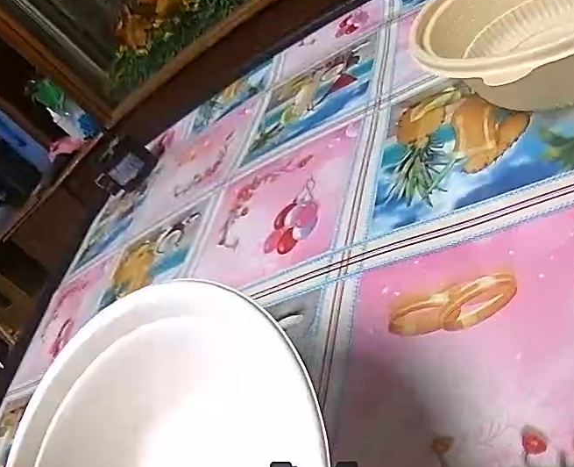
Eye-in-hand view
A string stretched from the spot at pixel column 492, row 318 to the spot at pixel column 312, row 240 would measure 129 mm.
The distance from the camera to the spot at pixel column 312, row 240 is 295 mm.
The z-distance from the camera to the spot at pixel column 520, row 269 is 188 mm.
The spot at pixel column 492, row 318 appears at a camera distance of 183 mm.
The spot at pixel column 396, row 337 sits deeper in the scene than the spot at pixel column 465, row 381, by 35 mm.
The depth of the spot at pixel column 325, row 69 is 475 mm.
